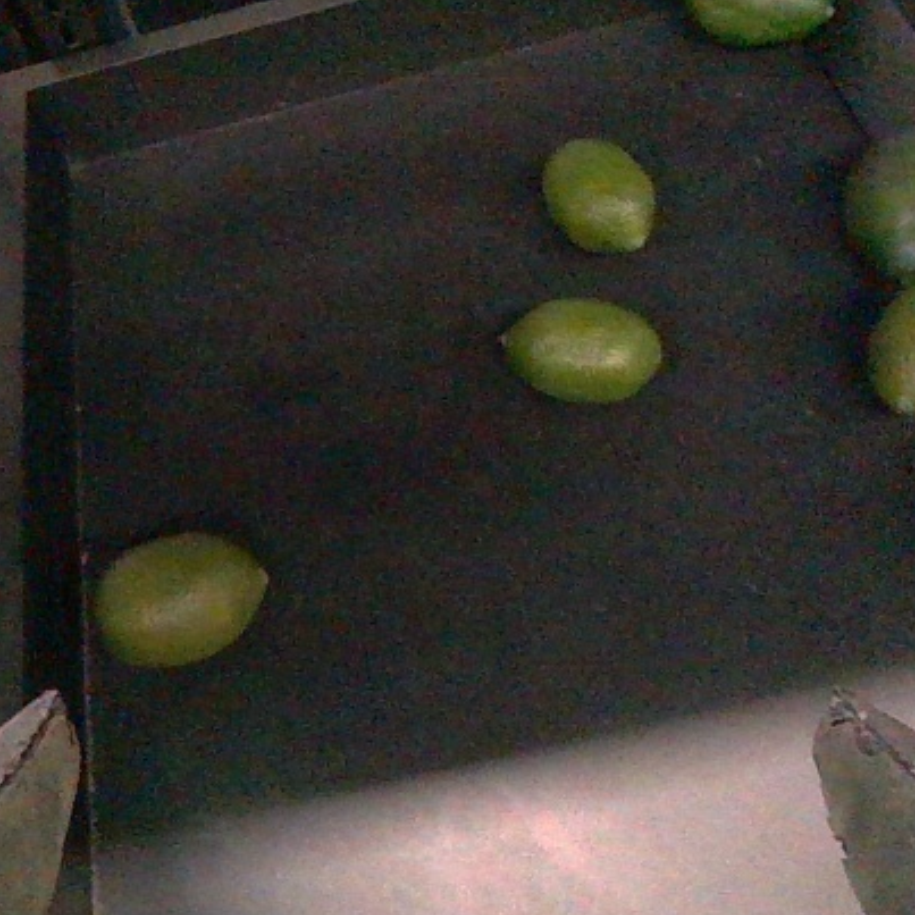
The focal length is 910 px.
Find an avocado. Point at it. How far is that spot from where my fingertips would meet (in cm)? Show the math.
Where the fingertips would meet: pixel (421, 716), depth: about 10.0 cm
Avocado: pixel (180, 600), depth: about 42.6 cm
Ahead = object depth - fingertip depth = 42.6 - 10.0 = 32.6 cm
Right of the fingertips: about -8.8 cm
Down from the fingertips: about 1.9 cm
Distance = sqrt(ahead^2 + right^2 + down^2) = sqrt(32.6^2 + (-8.8)^2 + 1.9^2) = 33.8 cm
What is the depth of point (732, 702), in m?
0.417
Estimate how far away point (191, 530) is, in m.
0.503
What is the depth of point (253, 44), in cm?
60.9
